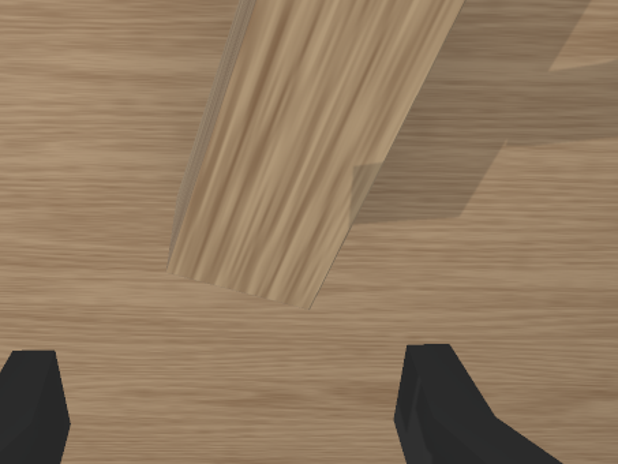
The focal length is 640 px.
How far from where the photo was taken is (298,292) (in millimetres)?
172

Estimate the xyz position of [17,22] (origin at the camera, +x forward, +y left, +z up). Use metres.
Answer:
(0.167, 0.080, 0.057)

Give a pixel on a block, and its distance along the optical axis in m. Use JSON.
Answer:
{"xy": [304, 108], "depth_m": 0.145}

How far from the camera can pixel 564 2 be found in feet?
0.601

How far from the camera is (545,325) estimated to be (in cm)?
24.5

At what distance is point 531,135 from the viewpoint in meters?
0.203

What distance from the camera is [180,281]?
21.9 centimetres

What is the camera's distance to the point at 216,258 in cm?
16.4

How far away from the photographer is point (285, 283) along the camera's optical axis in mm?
170

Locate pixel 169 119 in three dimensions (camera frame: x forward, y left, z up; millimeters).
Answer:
(187, 42, 33)

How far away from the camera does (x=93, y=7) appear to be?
0.551 feet

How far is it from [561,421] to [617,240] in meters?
0.087
